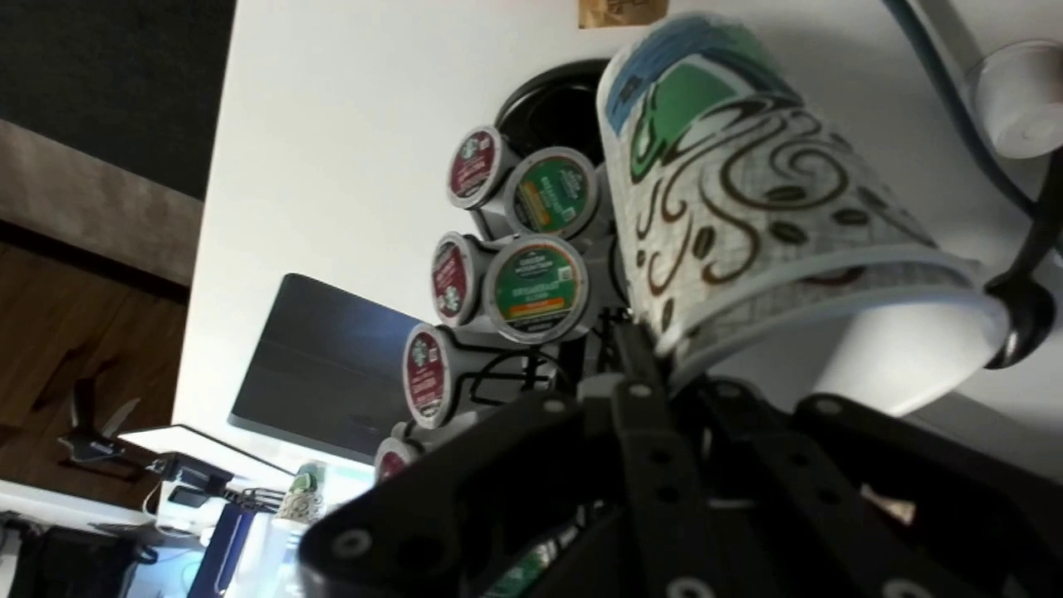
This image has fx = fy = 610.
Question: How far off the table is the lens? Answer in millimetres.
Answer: 331

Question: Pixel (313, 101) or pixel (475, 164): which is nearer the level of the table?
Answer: pixel (313, 101)

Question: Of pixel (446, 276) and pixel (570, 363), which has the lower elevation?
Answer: pixel (446, 276)

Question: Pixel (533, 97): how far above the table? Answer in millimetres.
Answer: 17

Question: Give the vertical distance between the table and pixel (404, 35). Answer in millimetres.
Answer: 0

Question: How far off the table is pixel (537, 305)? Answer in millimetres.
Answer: 183

